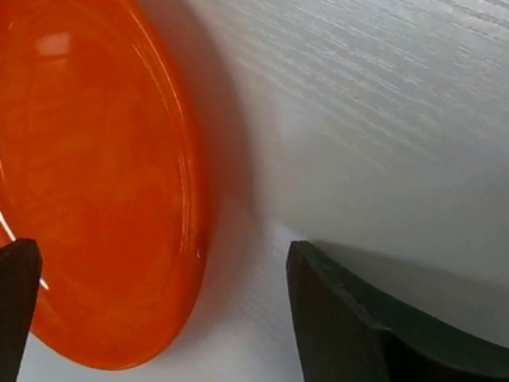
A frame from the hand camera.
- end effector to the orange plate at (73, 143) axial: 6 centimeters
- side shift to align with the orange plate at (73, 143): 3 centimeters to the left
